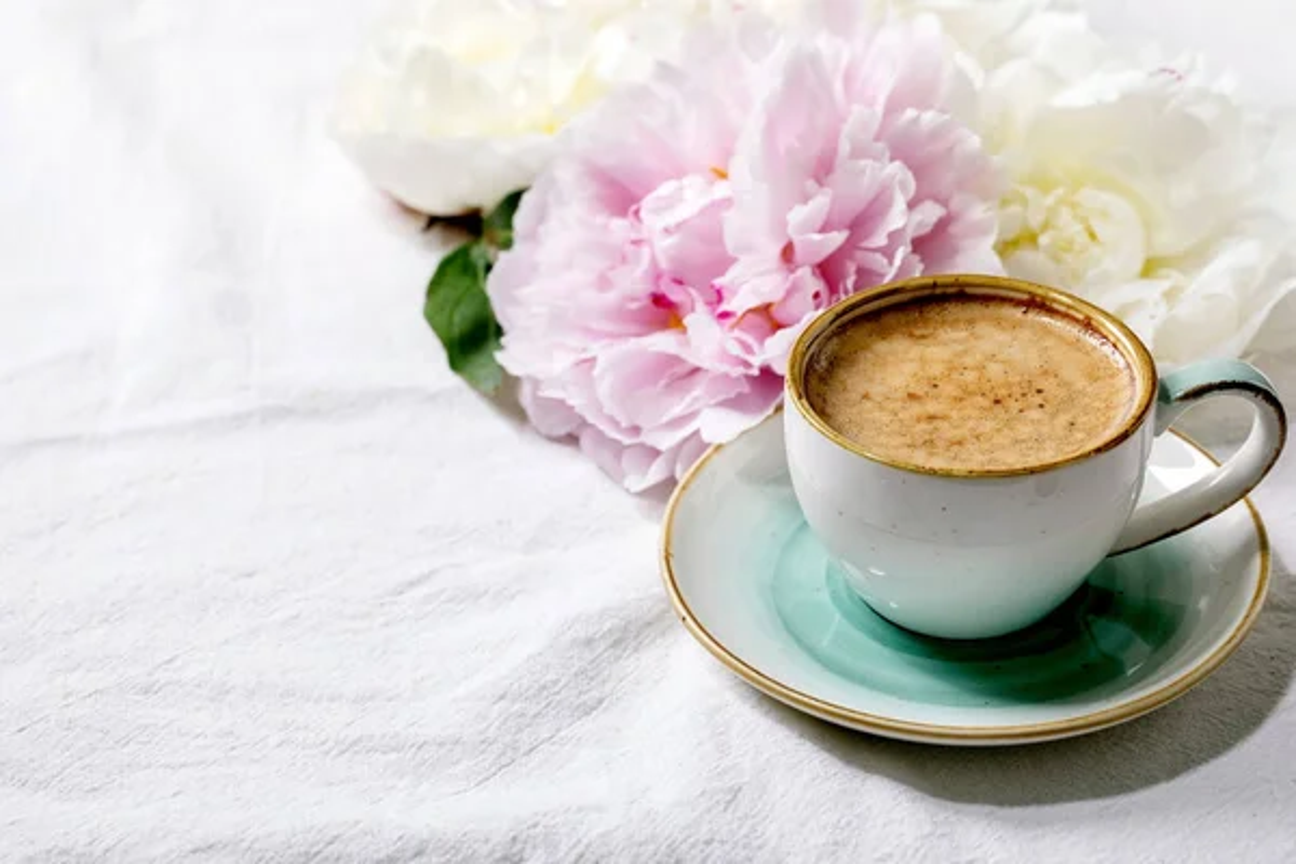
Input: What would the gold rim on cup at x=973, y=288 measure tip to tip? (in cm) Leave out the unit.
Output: 8.8
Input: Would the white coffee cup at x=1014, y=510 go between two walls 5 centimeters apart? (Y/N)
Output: N
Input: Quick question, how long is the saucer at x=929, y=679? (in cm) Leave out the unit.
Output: 13.8
